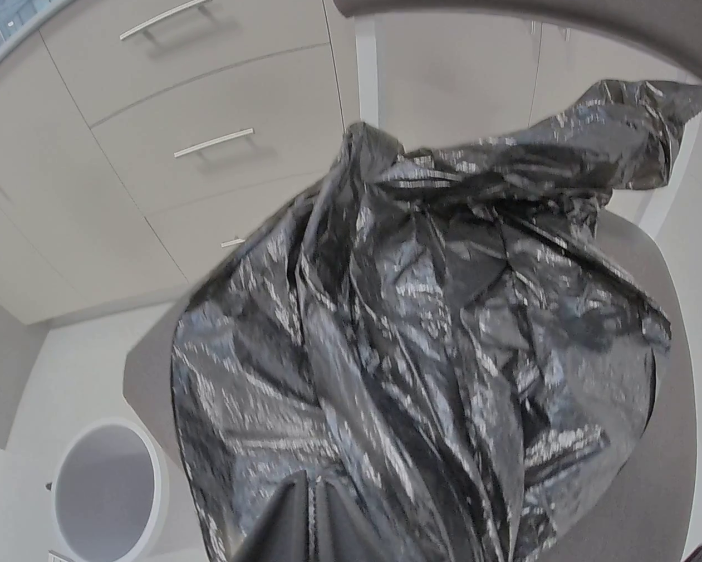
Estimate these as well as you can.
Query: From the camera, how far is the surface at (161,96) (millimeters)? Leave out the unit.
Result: 383
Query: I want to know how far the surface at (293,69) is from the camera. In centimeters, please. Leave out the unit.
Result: 40.9
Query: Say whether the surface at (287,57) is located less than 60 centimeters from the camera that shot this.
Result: Yes
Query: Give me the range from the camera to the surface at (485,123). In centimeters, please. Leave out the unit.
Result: 51.8
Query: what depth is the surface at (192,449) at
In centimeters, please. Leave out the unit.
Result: 9.4
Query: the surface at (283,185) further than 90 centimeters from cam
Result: No
